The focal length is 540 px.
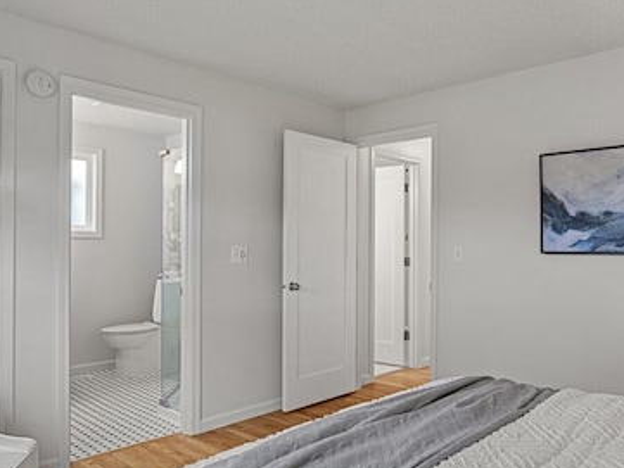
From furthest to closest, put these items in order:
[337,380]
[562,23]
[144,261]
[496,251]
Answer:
[144,261] > [337,380] > [496,251] > [562,23]

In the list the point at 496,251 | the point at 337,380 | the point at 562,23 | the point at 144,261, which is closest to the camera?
the point at 562,23

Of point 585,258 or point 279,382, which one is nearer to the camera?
point 585,258

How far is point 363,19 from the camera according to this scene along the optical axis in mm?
2847

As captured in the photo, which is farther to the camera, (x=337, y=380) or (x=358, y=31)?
(x=337, y=380)

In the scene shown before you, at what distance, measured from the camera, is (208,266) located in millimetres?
3723

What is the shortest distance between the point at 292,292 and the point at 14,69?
2220 mm

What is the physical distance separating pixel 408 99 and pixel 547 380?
91.8 inches

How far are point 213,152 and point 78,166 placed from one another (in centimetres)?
231

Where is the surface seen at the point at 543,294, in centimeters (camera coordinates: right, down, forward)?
(152, 40, 340)

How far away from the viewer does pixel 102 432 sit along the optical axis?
12.2ft

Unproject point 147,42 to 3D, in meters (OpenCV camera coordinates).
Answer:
(-0.96, -1.13, 3.27)

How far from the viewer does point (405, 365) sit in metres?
5.55

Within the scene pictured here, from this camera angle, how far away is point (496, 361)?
3.62m

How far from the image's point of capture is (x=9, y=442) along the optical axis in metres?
2.15

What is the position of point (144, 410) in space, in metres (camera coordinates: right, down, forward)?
(-1.26, 1.35, 4.20)

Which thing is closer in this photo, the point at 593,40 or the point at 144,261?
the point at 593,40

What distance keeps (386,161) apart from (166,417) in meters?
3.14

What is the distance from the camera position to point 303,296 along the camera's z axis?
13.6 ft

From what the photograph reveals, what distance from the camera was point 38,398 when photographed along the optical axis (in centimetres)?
302

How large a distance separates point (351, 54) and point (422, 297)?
3036mm

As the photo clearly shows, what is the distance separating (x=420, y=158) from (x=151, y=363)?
11.2 ft

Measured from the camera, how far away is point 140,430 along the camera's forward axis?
374 cm
